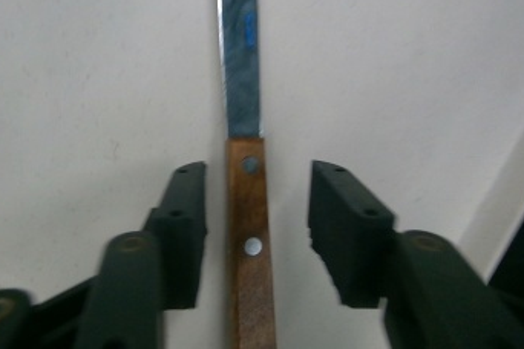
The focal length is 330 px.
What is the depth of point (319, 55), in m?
0.132
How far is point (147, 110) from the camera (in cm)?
11.6
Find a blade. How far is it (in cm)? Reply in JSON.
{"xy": [235, 40], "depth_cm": 11.8}
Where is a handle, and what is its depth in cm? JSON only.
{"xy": [250, 262], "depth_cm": 10.0}
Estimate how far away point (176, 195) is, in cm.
7.9
